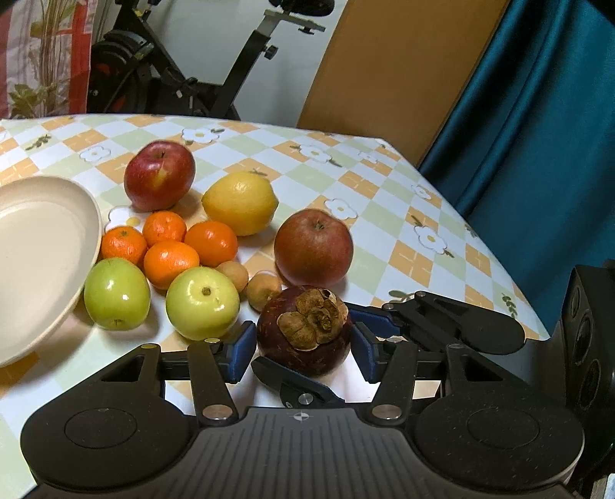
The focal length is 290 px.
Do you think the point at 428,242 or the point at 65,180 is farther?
the point at 428,242

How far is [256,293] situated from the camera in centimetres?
20.2

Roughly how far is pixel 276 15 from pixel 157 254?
35.85 inches

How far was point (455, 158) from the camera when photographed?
613 millimetres

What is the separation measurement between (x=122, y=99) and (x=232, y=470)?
1.290m

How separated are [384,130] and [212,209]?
53.9cm

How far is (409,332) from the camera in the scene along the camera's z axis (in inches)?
6.63

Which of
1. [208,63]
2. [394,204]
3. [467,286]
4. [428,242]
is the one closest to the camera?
[467,286]

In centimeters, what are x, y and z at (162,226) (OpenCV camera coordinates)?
(-10.7, -2.5, 20.3)

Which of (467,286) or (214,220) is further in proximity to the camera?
(467,286)

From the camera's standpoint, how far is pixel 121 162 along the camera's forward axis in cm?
27.9

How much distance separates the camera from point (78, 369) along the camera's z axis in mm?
133

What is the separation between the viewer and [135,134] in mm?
327

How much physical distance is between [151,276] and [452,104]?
0.683 metres

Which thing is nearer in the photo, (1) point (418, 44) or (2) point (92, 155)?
(2) point (92, 155)

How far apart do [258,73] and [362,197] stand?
3.332ft

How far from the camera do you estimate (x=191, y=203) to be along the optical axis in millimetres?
271

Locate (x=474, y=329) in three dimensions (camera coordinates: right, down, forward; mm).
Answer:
(105, 43, 149)

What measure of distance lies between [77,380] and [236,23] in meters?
1.320

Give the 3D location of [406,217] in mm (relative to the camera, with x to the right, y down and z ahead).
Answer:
(150, -61, 394)

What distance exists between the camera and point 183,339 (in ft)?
0.588

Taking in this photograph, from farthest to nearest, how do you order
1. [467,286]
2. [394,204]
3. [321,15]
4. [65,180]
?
[321,15]
[394,204]
[467,286]
[65,180]

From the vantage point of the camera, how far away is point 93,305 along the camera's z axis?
5.40 inches
